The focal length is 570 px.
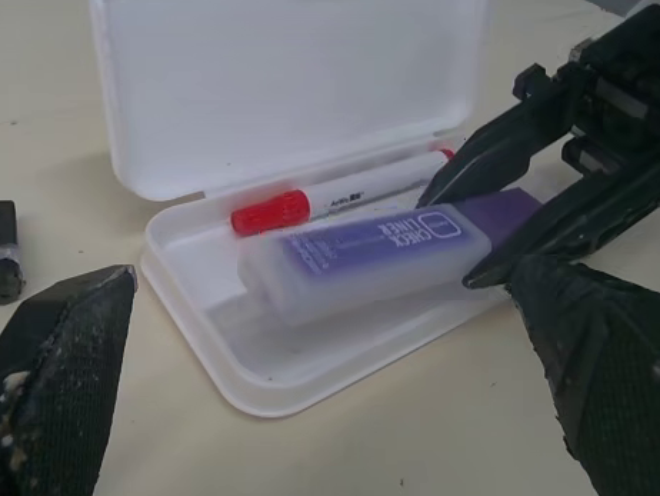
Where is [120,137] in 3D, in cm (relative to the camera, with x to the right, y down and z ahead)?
(-7.2, -3.8, 19.0)

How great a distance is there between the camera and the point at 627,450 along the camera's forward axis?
7.5cm

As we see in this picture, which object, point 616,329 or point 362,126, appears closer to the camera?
point 616,329

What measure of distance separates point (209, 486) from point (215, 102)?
13.4cm

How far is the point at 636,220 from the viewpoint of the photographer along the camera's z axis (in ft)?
0.627

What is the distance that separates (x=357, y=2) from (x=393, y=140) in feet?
0.226

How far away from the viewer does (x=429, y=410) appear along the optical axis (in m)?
0.191

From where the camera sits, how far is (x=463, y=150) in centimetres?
20.6

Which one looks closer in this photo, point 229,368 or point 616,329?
point 616,329

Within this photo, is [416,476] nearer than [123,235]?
Yes

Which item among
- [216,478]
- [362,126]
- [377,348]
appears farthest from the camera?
[362,126]

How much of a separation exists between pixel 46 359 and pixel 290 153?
188mm

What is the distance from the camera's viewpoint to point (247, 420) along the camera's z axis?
0.568 feet

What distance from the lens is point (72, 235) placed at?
0.685 feet

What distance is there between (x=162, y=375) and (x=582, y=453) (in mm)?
128

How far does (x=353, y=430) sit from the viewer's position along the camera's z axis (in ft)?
0.589

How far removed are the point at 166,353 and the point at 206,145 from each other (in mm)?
81

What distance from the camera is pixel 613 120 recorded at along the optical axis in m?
0.205

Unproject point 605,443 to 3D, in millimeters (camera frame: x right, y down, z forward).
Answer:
(37, 26, 80)

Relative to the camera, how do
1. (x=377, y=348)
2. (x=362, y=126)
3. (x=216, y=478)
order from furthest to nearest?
(x=362, y=126) > (x=377, y=348) > (x=216, y=478)

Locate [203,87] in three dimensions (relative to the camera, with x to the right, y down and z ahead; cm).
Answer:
(-4.7, -6.0, 20.6)

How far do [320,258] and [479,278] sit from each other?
56mm

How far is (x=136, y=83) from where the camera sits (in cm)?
18.9
